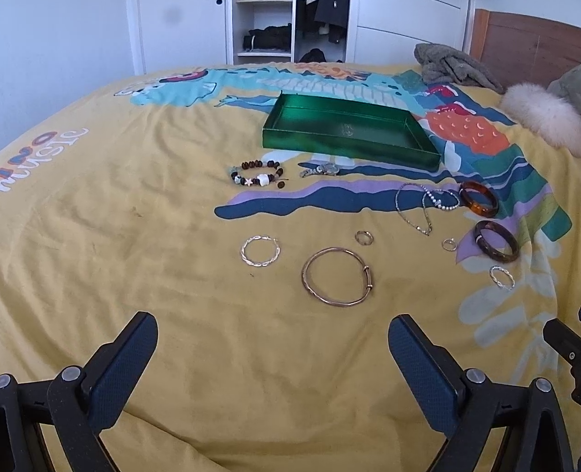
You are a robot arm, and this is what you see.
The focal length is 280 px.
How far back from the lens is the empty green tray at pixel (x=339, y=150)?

43.0 cm.

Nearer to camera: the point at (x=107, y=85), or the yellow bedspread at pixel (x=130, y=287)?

The yellow bedspread at pixel (x=130, y=287).

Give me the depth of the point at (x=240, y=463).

15.2 cm.

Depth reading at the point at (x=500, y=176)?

40.5 cm.

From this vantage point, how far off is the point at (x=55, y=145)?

47.2 cm.

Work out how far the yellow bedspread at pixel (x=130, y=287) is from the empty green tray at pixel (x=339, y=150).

35.6 cm.

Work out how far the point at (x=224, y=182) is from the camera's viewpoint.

37.3 cm.

